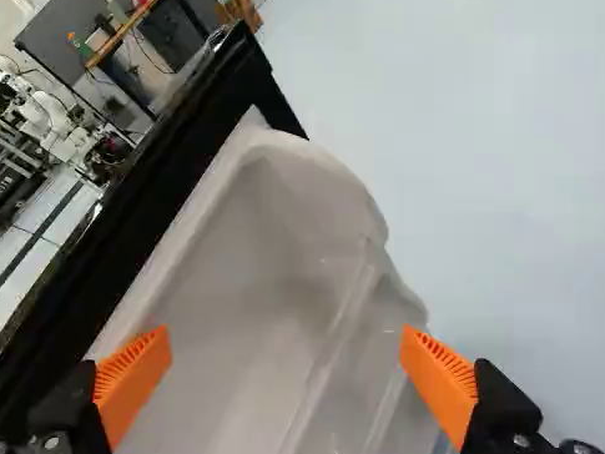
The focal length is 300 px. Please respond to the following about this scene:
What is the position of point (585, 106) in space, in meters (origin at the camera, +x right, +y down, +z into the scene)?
(0.880, -0.370, 1.003)

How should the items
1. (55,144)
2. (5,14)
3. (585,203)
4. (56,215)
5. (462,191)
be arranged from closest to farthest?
1. (585,203)
2. (462,191)
3. (55,144)
4. (56,215)
5. (5,14)

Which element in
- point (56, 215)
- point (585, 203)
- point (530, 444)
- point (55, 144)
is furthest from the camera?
point (56, 215)

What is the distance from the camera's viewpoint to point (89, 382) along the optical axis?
4.47 inches

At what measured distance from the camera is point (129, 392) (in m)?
0.123

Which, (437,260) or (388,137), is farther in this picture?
(388,137)

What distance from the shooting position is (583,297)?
27.77 inches

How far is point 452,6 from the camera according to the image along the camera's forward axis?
66.97 inches

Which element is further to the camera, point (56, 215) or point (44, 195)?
point (44, 195)

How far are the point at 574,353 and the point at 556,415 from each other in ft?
0.471

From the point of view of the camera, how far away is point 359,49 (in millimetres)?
1932

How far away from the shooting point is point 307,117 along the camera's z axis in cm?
178.8

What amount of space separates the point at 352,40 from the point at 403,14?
310 mm

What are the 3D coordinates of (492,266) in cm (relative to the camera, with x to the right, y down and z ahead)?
(52.6, 11.3, 84.7)

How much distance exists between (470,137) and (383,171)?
0.314 m

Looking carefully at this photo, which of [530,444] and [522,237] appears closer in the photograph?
[530,444]

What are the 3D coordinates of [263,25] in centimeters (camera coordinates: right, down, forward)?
(-38.4, -194.2, 314.6)

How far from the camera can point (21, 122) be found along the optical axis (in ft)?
7.116

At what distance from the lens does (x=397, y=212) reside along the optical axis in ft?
3.638

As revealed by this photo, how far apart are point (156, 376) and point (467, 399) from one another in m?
0.151

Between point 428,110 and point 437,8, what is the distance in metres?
0.821

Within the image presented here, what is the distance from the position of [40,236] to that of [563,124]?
4.319 metres

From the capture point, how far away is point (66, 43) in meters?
2.585
